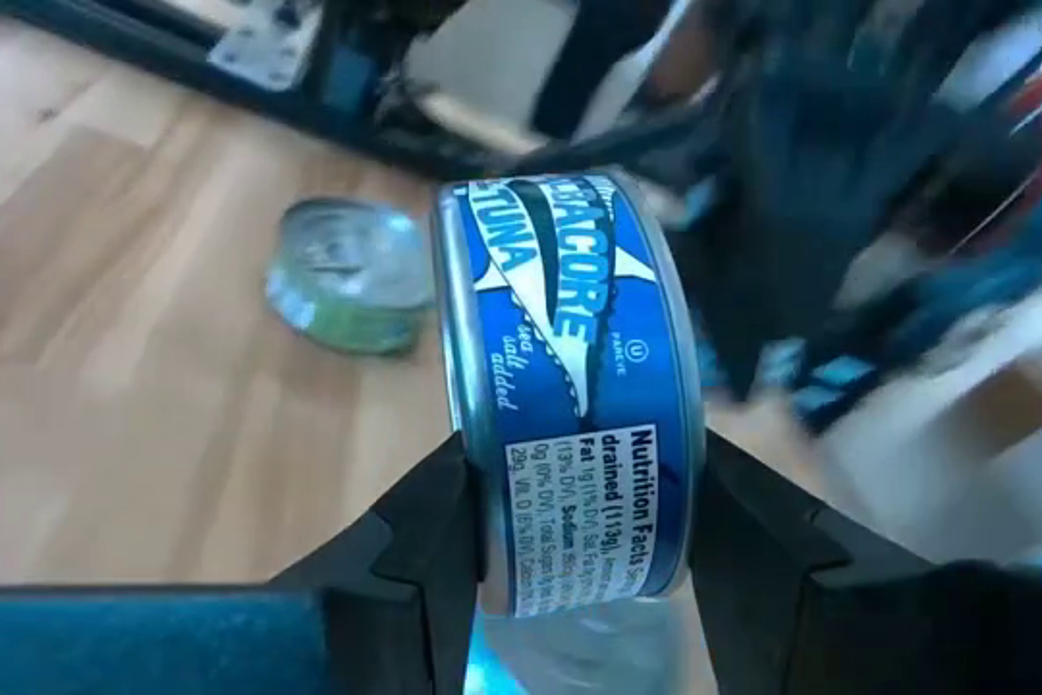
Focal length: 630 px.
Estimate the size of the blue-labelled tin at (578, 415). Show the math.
Real size ≈ 7.1 cm
Edge pixels: (547, 174), (603, 601)
Apparent size = √((603 − 547)² + (601 − 174)²) = 431 px
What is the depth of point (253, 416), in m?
0.25
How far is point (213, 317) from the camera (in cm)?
27.7
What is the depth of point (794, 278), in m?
0.18
